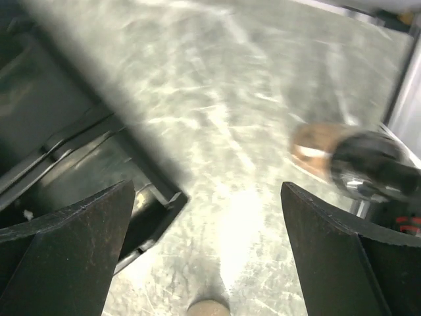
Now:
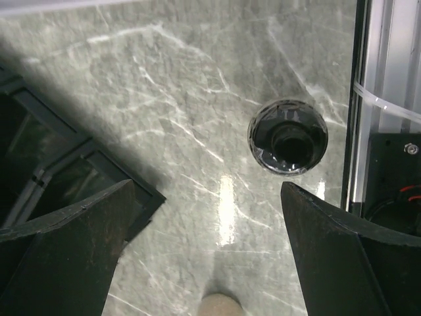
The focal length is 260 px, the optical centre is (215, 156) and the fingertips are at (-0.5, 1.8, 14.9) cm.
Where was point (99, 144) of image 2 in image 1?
[118, 122]
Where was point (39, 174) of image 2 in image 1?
[53, 145]
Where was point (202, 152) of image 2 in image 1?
[233, 155]
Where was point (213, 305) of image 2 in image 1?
[200, 312]
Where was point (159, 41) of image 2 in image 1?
[220, 28]
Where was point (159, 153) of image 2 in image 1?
[186, 146]
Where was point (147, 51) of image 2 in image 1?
[202, 35]
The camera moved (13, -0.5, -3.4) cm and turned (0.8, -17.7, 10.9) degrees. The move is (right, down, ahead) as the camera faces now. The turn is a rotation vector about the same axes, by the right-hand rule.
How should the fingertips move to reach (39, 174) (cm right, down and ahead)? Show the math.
Same point in image 1: (53, 145)
Lens distortion: small
Corrected for the turn = (53, 145) rotated by (-0.8, 17.7, -10.9) degrees = (150, 170)
Disparity in x = 150 - 39 = 111 px
Pixels from centre = 150 - 215 = -65 px
Depth = (focal length * move right - pixels from centre * move ahead) / disparity = (260 * 13 - (-65) * (-3.4)) / 111 = (3380 - 221) / 111 = 3159 / 111 = 28.5 cm
Right of the camera: about -19.5 cm
Down from the camera: about 2.0 cm
Offset = (right, down, depth) - fingertips = (-19.5, 2.0, 28.5) - (-0.5, 1.8, 14.9) = (-19.0, 0.2, 13.6) cm
If I closed now, would that point be between the fingertips? no
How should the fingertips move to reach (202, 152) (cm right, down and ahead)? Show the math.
Same point in image 1: (233, 155)
Lens distortion: small
Corrected for the turn = (233, 155) rotated by (-0.8, 17.7, -10.9) degrees = (318, 147)
Disparity in x = 318 - 202 = 116 px
Pixels from centre = 318 - 215 = 103 px
Depth = (focal length * move right - pixels from centre * move ahead) / disparity = (260 * 13 - 103 * (-3.4)) / 116 = (3380 - (-350.2)) / 116 = 3730.2 / 116 = 32.2 cm
Right of the camera = (x - centre x) * depth / focal length = (202 - 215) * 32.2 / 260 = -1.6 cm
Down from the camera = (y - centre y) * depth / focal length = (152 - 156) * 32.2 / 260 = -0.5 cm
Offset = (right, down, depth) - fingertips = (-1.6, -0.5, 32.2) - (-0.5, 1.8, 14.9) = (-1.1, -2.3, 17.3) cm
If I closed now, would that point be between the fingertips? no
